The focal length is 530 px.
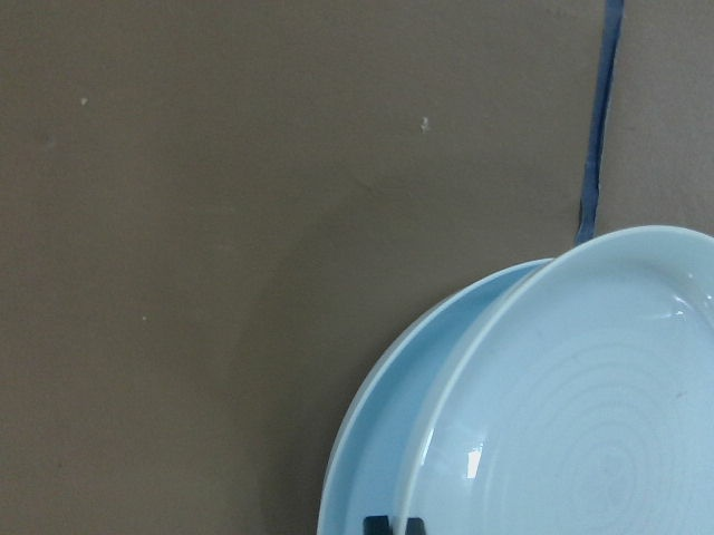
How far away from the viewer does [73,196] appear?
14.6cm

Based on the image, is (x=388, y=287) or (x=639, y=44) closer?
(x=388, y=287)

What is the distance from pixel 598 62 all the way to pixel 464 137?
2.81 inches

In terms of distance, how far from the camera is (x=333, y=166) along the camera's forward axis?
0.570 feet

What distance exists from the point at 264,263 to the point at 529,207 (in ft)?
0.35

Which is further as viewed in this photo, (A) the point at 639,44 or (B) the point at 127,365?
(A) the point at 639,44

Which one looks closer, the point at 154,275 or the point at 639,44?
the point at 154,275

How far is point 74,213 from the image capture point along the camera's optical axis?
0.15 meters

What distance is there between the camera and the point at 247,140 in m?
0.16

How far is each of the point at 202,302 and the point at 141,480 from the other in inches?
2.26

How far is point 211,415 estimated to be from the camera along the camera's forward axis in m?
0.17

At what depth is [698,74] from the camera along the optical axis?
23.5 cm

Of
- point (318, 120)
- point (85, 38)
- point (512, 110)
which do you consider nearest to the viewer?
point (85, 38)

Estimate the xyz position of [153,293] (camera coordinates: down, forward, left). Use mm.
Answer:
(5, 156, 60)

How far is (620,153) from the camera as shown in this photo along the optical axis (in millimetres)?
221

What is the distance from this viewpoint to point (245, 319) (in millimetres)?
168

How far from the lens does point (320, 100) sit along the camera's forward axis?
170 millimetres

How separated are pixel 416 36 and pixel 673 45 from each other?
12.7 centimetres

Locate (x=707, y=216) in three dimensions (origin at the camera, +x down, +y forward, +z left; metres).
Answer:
(-0.028, 0.245, -0.165)

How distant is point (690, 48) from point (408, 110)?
0.14m

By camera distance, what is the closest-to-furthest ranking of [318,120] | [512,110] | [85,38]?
1. [85,38]
2. [318,120]
3. [512,110]

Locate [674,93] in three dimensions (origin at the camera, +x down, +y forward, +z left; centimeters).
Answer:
(-8.1, 23.0, -13.9)

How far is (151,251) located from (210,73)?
0.06 metres
